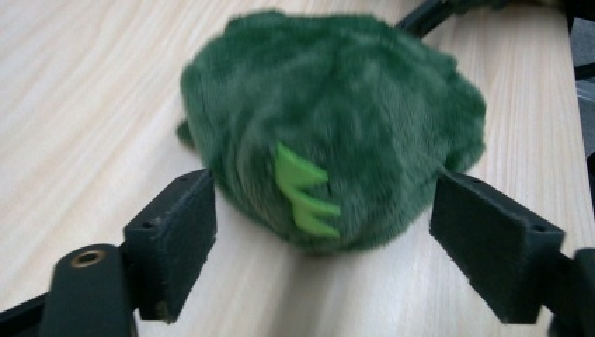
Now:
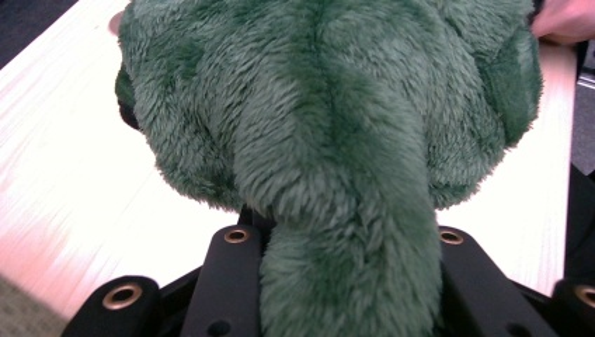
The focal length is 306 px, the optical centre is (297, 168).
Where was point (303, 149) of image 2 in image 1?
moved
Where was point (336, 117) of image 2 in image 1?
moved
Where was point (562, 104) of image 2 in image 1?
[560, 73]
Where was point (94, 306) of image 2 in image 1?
on the gripper
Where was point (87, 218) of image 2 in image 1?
out of view
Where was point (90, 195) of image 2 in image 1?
out of view
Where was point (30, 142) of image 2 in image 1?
out of view
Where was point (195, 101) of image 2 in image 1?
moved
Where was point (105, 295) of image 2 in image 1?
on the gripper
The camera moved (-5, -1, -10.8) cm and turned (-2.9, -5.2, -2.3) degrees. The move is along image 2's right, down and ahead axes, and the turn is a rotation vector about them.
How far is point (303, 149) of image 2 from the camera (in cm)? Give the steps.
In image 1: it moved, so can't triangulate
Depth by eye ≈ 7.1 cm
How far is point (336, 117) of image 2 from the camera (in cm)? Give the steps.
In image 1: it moved, so can't triangulate
Depth by eye ≈ 7.3 cm
